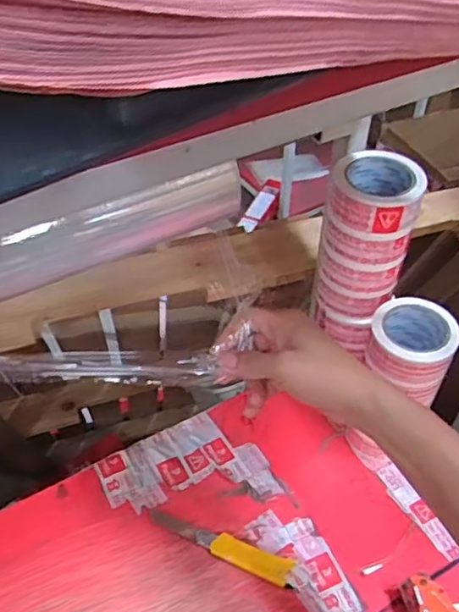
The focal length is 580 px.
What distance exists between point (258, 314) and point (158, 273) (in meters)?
0.37

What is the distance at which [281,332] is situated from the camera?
0.47 metres

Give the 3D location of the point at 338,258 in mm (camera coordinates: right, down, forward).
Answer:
(138, -57, 732)

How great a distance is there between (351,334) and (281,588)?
0.35 metres

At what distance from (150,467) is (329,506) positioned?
27.0cm

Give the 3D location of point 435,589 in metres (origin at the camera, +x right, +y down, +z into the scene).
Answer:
(0.246, 0.339, 0.644)

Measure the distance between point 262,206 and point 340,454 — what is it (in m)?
1.73

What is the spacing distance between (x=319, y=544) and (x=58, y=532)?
357 mm

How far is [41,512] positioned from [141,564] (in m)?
0.17

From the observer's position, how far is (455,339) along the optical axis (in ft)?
2.30

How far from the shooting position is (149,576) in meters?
0.72

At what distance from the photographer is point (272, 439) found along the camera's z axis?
86.9 centimetres

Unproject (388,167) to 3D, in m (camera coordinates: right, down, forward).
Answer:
(0.194, -0.166, 0.719)

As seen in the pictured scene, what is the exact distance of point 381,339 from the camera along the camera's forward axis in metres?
0.70

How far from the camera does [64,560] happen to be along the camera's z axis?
737mm

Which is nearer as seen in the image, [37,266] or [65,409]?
[37,266]

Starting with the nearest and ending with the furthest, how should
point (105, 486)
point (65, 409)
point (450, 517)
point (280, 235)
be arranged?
point (450, 517)
point (105, 486)
point (280, 235)
point (65, 409)

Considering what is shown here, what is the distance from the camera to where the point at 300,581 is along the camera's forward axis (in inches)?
27.41

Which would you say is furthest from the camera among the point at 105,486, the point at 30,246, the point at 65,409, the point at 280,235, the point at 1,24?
the point at 65,409

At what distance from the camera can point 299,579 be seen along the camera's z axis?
698 mm

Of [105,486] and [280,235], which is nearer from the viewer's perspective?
[105,486]

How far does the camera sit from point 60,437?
1.73 metres
